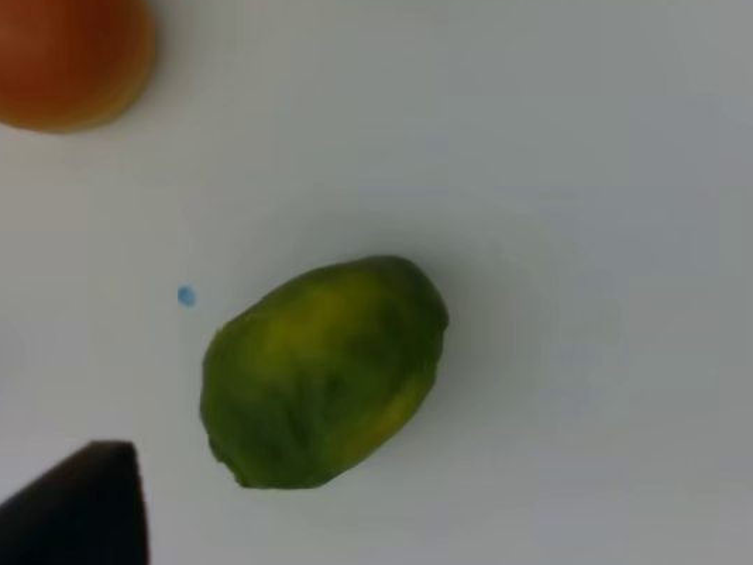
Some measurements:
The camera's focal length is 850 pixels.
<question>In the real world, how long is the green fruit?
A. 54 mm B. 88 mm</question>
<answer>B</answer>
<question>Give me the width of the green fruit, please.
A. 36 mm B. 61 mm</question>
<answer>B</answer>
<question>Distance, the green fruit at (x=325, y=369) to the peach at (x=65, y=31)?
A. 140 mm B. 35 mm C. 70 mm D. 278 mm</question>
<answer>A</answer>
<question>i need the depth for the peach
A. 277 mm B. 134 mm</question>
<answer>A</answer>
